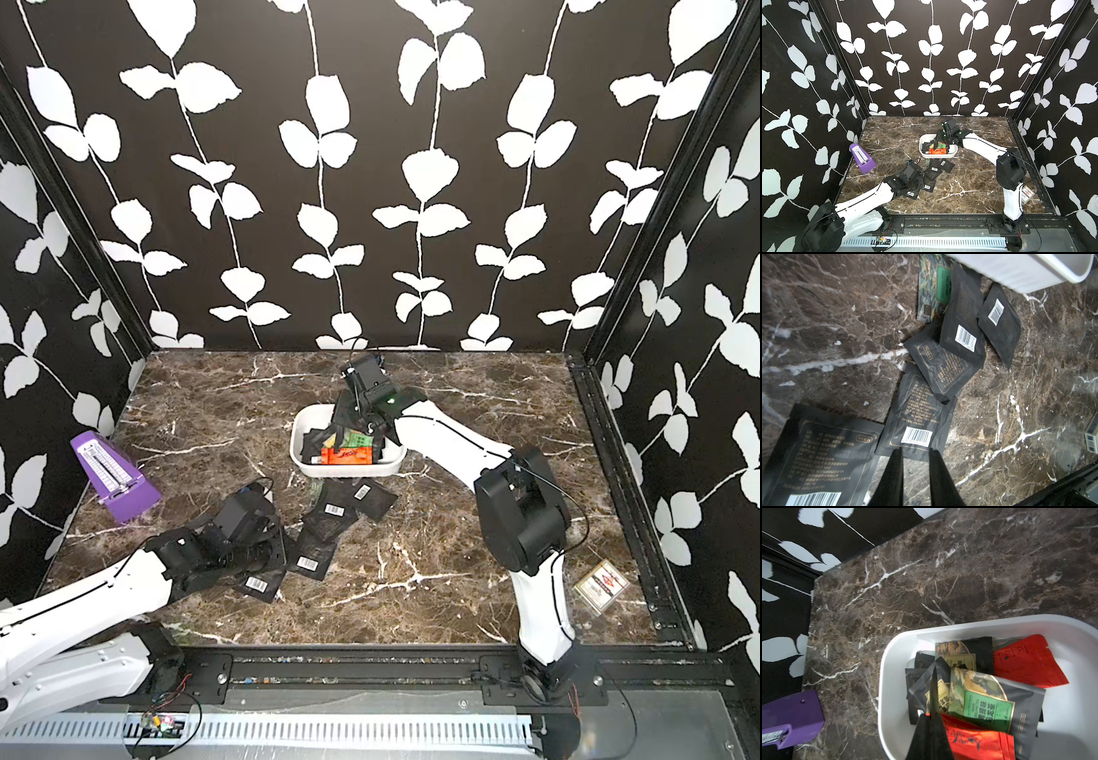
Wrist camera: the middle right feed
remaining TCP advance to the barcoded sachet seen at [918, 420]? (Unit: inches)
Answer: 2.1 in
